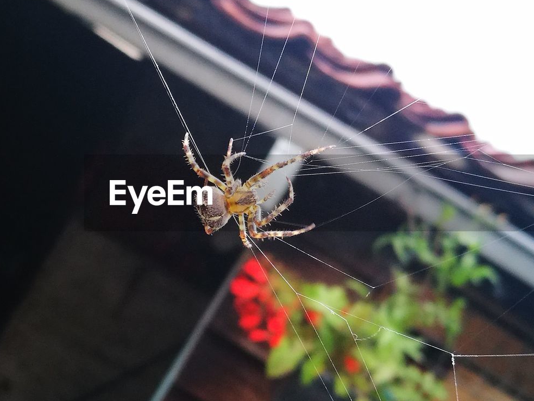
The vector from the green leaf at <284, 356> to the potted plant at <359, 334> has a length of 17 cm.
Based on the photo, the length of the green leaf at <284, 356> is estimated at 11 cm.
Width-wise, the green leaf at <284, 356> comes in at 6 cm.
